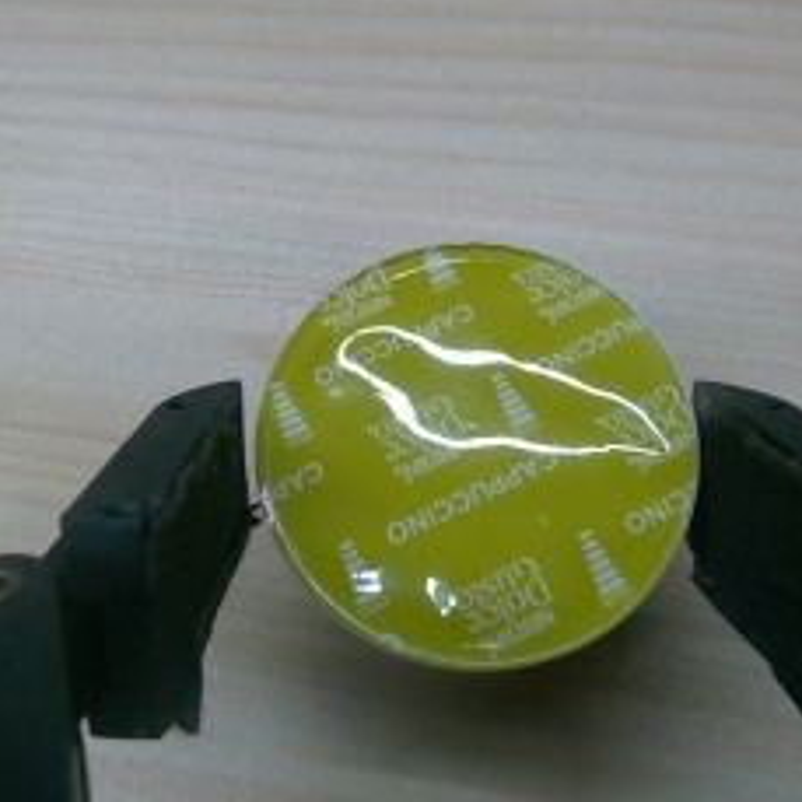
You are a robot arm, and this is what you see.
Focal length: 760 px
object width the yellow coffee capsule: 4.6cm
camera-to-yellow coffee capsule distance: 8.0cm
